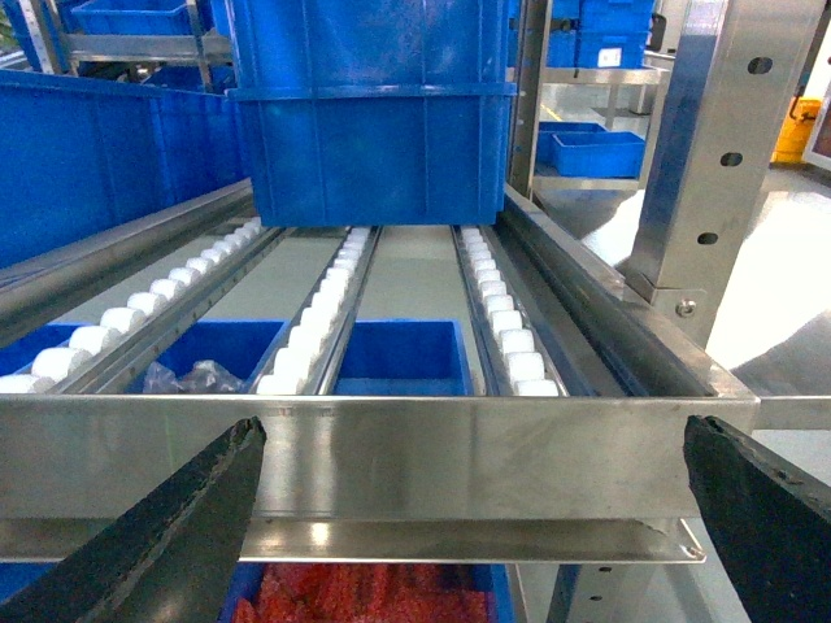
the shelf rail at pixel 378,448 distance (gripper tips) (centimeters): 14.4
